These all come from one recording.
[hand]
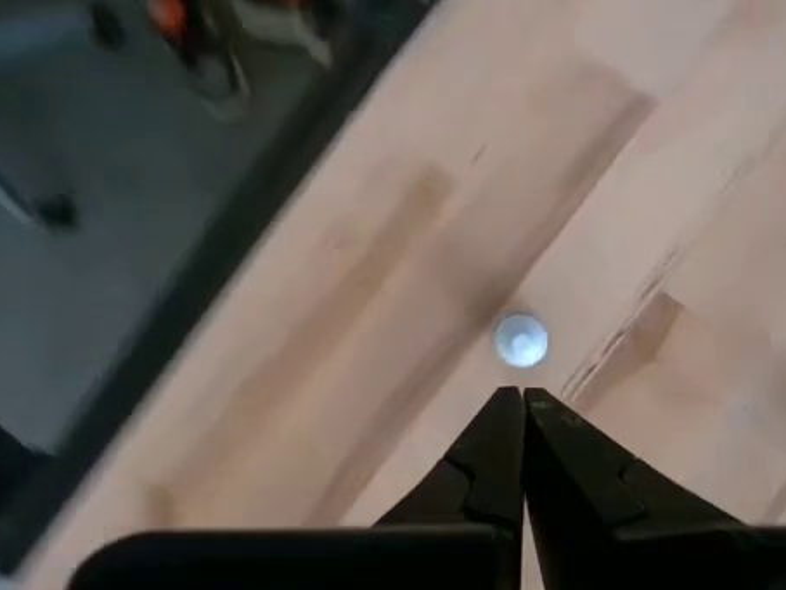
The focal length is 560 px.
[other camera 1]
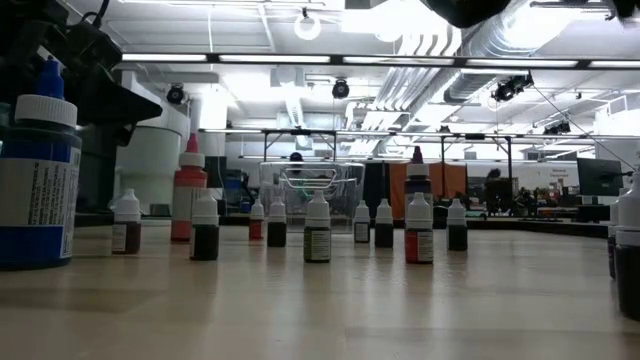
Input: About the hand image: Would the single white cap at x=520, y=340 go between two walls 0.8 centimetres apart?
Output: No
